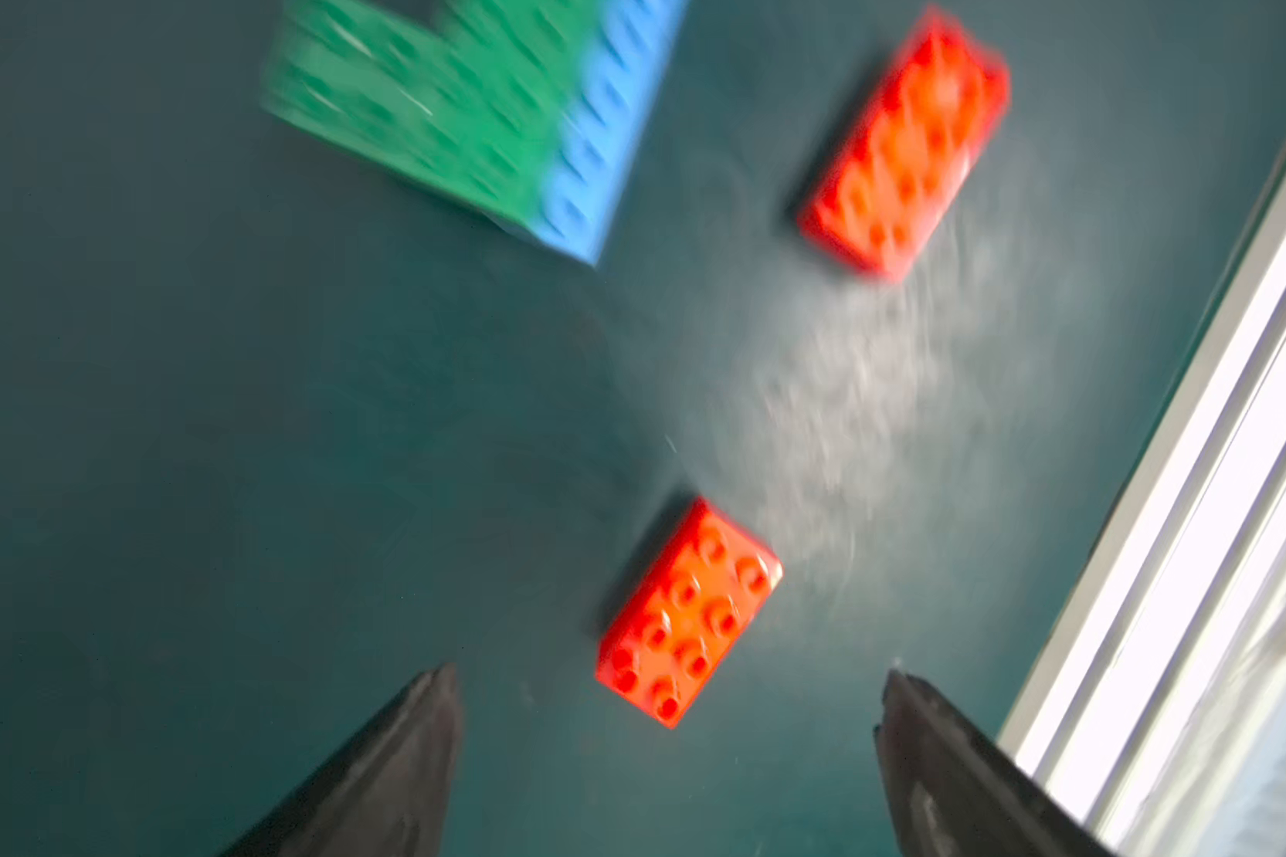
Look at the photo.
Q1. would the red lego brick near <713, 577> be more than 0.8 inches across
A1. Yep

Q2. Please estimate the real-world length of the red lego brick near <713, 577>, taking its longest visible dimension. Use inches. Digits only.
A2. 2.5

